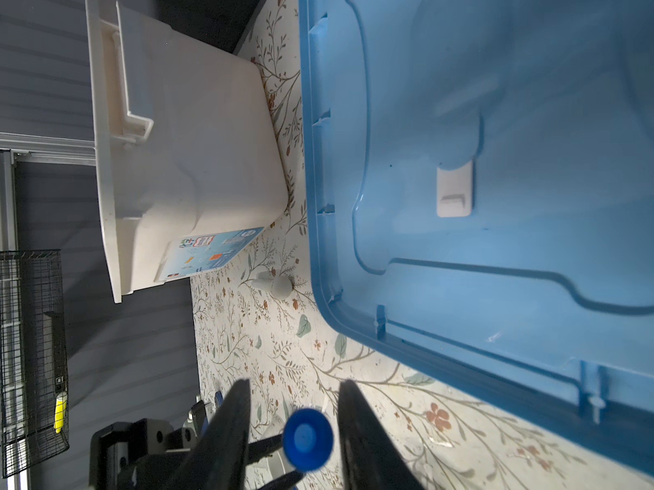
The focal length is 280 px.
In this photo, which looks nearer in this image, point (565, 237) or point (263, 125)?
point (565, 237)

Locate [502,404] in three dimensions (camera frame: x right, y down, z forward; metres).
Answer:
(0.082, 0.070, 0.143)

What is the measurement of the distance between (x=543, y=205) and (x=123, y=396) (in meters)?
0.879

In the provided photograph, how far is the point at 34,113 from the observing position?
0.472 meters

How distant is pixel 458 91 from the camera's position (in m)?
0.154

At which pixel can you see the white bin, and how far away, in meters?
(193, 148), 0.228 meters

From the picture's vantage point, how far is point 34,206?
0.563 metres

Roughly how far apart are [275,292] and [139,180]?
16.6 cm

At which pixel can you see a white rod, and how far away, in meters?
(272,283), 0.302 meters

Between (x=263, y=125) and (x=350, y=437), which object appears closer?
(x=350, y=437)

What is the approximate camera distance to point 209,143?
0.792ft

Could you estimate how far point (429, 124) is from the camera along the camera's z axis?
0.551 feet

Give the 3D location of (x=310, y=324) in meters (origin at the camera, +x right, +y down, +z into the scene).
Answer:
(-0.020, 0.078, 0.291)

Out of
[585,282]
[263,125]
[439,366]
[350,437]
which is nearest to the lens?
[350,437]

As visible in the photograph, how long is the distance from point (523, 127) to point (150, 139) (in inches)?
9.47

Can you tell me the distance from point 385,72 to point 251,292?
12.63 inches

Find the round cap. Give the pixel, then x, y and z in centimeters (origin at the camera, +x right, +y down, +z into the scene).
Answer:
(307, 439), at (-0.6, 5.3, 8.1)

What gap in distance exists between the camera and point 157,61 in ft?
0.745

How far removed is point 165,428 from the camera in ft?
0.604

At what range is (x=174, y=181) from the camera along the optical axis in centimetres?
21.1
